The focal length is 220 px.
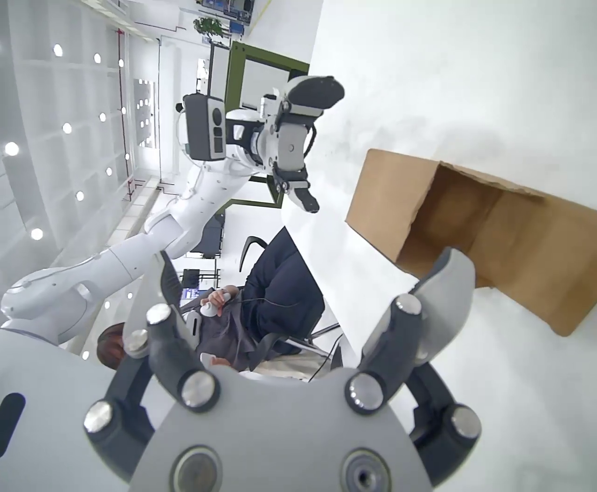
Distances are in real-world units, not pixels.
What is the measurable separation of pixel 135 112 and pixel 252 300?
7.435 meters

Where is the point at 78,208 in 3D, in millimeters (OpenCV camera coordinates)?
(-4757, -578, 4655)

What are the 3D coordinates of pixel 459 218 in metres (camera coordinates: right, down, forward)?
(0.157, -0.016, 0.198)

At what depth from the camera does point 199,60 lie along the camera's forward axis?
5.315m

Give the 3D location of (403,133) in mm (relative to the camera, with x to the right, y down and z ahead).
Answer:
(139, -126, 266)

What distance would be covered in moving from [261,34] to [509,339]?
174.34 inches

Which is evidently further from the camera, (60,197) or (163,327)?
(60,197)

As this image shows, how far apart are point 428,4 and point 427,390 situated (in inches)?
14.67

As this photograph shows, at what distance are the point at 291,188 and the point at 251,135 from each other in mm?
114

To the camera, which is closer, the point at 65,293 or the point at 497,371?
the point at 497,371

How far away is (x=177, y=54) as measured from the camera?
519.8 centimetres

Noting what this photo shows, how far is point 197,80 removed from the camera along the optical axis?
17.605ft

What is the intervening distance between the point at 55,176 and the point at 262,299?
18.747 feet

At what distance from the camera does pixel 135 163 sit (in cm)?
625.5

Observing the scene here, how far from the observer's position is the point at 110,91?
17.252 ft

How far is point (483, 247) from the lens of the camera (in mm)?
178

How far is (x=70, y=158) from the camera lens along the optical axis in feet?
14.138

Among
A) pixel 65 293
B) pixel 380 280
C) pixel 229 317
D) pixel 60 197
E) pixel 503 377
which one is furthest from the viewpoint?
pixel 60 197

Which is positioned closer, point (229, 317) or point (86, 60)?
point (229, 317)

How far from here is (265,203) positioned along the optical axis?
1.097m

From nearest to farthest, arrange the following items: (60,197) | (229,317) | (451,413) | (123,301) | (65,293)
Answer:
(451,413)
(65,293)
(229,317)
(60,197)
(123,301)

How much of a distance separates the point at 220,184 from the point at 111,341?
782 mm

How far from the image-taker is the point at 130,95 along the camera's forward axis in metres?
5.643
